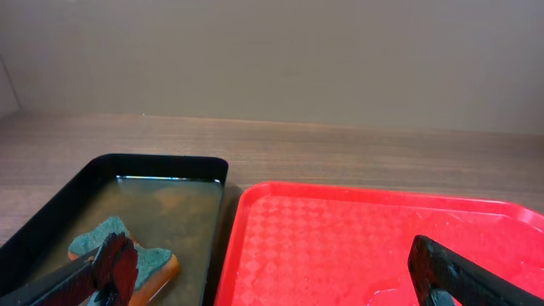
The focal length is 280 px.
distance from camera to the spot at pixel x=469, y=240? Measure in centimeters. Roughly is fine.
The depth is 33 centimeters.
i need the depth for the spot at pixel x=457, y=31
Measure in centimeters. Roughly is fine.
Close to 51 centimeters.
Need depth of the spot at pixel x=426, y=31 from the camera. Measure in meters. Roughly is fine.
Around 0.51 meters.
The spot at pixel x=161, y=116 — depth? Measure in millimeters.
Roughly 602 millimeters.
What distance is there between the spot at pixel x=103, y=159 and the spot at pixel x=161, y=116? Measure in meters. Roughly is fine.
Straight line: 0.24 meters.
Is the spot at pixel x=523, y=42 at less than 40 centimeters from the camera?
No
